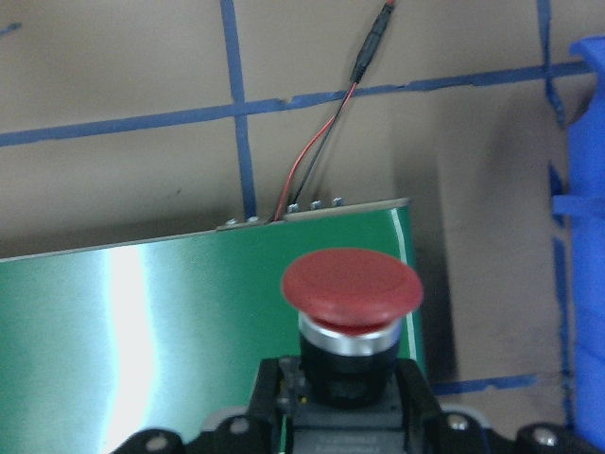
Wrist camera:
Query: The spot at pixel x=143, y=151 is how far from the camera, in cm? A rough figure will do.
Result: 35 centimetres
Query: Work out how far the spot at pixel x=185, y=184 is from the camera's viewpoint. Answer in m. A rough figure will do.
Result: 0.35 metres
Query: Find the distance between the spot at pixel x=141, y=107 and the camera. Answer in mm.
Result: 344 millimetres
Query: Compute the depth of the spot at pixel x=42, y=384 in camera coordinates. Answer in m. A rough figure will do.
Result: 0.29 metres
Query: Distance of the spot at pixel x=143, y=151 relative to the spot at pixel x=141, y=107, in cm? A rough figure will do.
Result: 3 centimetres
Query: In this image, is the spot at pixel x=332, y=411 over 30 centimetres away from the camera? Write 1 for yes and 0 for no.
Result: 0
